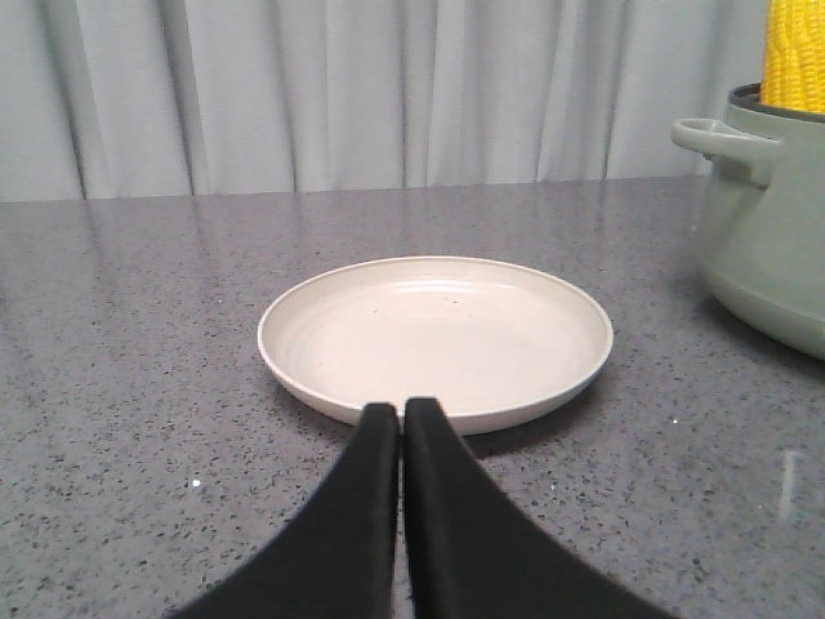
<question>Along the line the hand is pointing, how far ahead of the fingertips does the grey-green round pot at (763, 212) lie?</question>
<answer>22.8 cm</answer>
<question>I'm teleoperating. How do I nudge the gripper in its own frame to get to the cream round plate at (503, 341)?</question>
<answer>Right 6.7 cm, down 10.0 cm and forward 23.9 cm</answer>
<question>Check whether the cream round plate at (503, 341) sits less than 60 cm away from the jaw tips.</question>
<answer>Yes</answer>
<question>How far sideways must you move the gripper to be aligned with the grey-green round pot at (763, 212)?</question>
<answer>Right 19.8 cm</answer>
